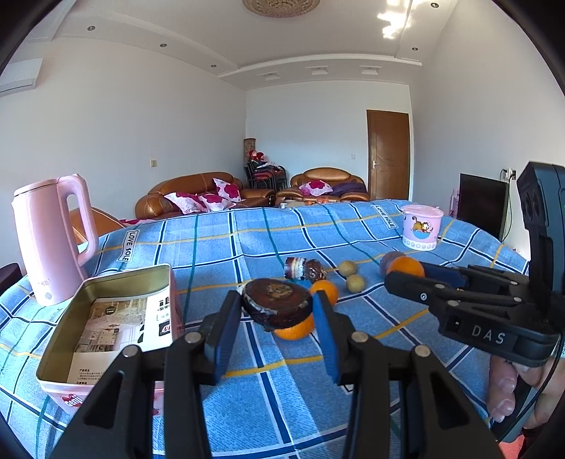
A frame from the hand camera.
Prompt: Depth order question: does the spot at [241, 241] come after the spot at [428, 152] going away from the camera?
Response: no

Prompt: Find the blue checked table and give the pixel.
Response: [247, 406]

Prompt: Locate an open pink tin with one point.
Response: [106, 318]

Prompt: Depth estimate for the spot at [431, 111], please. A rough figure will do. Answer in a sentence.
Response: The range from the camera to the spot at [431, 111] is 8 ft.

